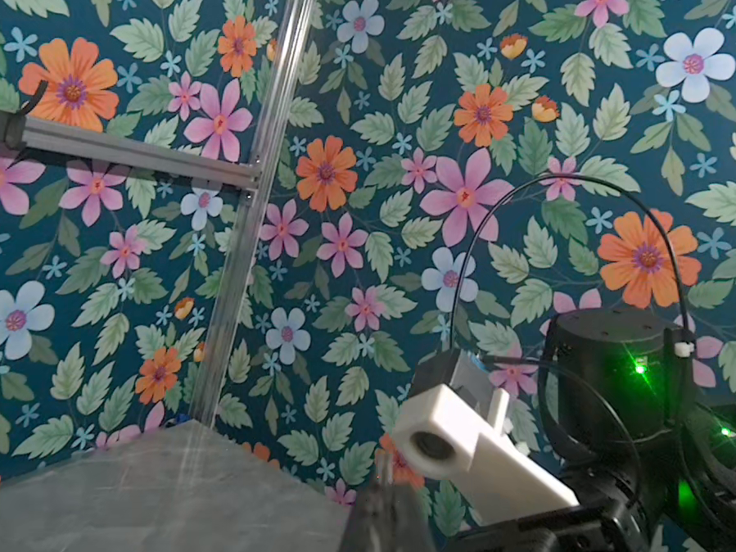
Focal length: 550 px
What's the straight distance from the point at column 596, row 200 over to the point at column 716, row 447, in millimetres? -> approx 463 millimetres
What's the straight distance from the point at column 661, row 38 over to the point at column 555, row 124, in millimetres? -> approx 170 millimetres
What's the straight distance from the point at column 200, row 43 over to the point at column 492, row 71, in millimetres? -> approx 433 millimetres
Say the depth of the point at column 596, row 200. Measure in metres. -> Approximately 0.731 metres.
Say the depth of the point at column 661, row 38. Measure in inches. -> 26.8 inches.
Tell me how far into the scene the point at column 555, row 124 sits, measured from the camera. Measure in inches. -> Estimated at 29.5 inches.
